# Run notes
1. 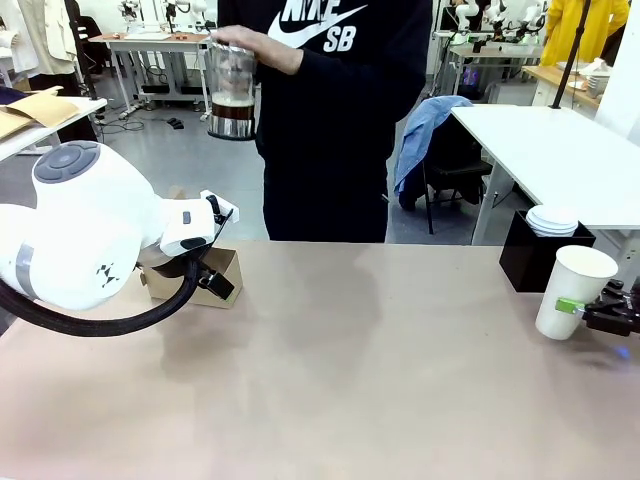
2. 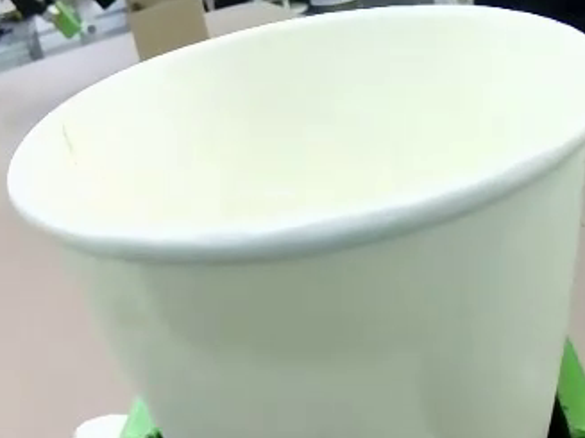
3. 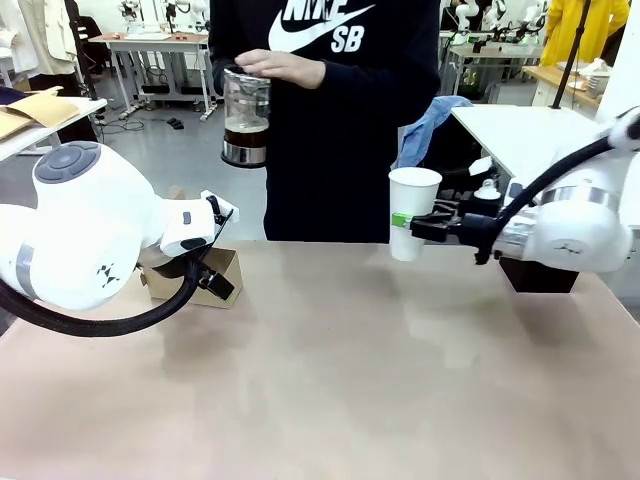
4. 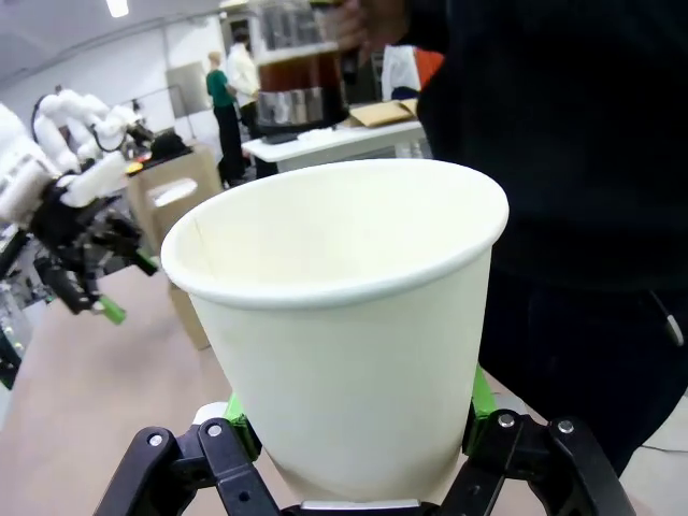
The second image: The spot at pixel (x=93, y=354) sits 32 cm from the camera.
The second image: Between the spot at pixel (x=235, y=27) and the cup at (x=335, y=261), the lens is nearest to the cup at (x=335, y=261).
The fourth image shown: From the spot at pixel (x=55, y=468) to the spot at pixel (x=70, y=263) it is 24 cm.
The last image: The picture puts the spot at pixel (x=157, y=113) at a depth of 522 cm.
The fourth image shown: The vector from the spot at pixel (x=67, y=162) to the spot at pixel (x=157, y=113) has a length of 434 cm.
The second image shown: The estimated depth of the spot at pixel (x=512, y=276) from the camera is 7 cm.
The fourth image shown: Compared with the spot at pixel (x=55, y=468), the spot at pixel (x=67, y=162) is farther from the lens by 125 cm.
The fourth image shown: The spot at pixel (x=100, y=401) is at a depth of 41 cm.
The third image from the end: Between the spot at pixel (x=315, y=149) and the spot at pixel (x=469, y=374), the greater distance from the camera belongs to the spot at pixel (x=315, y=149).
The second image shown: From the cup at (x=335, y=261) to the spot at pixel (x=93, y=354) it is 28 cm.
